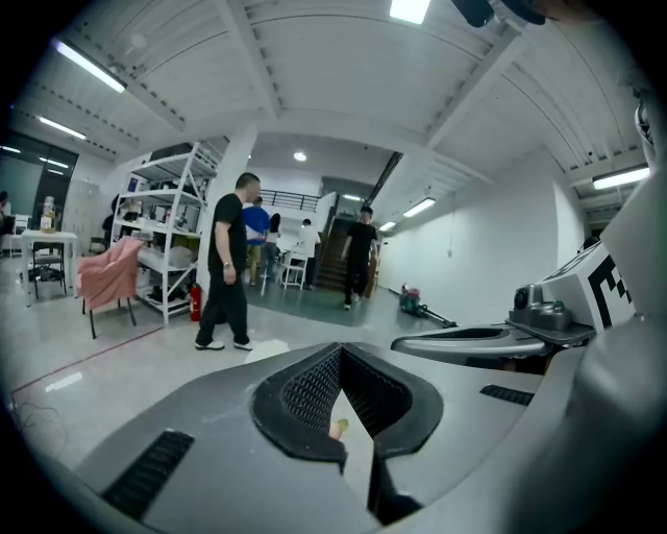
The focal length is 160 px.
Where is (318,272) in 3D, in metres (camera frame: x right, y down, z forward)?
(-0.452, 0.158, 3.933)

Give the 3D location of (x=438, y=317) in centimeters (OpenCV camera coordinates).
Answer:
(189.8, 95.5, 256.8)

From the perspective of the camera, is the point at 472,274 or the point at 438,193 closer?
the point at 472,274

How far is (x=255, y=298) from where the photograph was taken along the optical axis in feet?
6.384

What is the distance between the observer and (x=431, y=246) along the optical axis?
3236 millimetres

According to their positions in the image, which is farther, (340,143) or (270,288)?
(340,143)

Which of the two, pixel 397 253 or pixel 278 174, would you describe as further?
pixel 278 174

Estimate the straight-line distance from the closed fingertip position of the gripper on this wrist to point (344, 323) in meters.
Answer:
1.827

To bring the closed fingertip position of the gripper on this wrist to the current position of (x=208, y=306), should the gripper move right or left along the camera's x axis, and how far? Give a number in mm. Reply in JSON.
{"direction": "left", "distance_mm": 1093}

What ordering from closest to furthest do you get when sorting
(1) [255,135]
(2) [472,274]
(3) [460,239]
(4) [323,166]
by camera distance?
1. (1) [255,135]
2. (2) [472,274]
3. (3) [460,239]
4. (4) [323,166]

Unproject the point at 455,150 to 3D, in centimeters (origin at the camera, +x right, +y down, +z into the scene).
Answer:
(155.6, -151.0, 147.7)

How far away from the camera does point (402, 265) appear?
458.6cm

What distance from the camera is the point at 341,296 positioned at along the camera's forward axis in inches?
123.08

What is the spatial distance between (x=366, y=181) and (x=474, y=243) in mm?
6500

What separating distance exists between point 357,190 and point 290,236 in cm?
404.2

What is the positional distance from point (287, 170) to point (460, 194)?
738.0cm

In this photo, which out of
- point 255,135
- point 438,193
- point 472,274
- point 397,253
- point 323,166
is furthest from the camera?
point 323,166

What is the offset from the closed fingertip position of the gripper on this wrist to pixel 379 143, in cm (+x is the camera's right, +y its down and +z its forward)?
(54.0, -160.8, 154.5)

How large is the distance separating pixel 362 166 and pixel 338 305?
6.394 meters

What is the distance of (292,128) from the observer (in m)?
1.614

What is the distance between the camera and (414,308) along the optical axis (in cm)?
270.0

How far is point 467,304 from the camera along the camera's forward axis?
1.983 m

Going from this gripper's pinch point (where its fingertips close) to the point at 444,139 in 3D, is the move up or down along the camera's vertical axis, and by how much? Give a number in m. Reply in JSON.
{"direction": "up", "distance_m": 1.616}

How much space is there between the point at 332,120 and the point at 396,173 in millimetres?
1711

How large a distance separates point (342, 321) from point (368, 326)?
330 millimetres

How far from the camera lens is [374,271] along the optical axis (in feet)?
11.375

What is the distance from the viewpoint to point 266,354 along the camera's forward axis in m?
0.839
